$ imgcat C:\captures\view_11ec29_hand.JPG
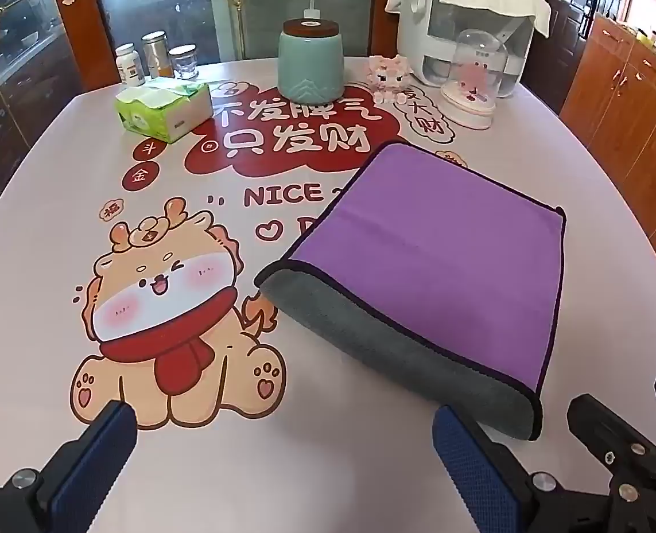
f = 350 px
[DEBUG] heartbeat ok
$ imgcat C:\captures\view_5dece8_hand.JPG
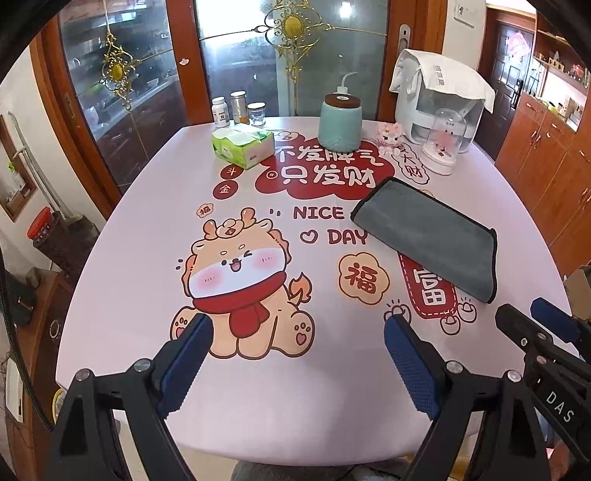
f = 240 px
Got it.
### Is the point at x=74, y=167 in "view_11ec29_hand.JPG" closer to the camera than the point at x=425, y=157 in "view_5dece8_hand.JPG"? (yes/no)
yes

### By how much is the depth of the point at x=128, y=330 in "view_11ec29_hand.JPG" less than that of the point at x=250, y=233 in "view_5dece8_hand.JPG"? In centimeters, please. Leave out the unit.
11.1

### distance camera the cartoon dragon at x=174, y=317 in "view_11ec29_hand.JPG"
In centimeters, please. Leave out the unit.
31.3

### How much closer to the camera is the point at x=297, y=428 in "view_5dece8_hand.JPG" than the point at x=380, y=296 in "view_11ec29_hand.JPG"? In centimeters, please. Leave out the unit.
11.6

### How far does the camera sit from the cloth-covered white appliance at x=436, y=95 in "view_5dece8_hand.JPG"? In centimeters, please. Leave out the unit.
49.4

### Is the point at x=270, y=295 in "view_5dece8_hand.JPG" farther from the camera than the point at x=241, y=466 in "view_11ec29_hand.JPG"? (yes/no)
yes

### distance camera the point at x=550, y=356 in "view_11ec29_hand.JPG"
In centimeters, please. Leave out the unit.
31.3

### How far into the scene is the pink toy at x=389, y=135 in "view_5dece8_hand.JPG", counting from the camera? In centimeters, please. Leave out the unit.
53.9

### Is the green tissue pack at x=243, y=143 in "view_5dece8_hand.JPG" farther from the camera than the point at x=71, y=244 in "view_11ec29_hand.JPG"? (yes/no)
yes

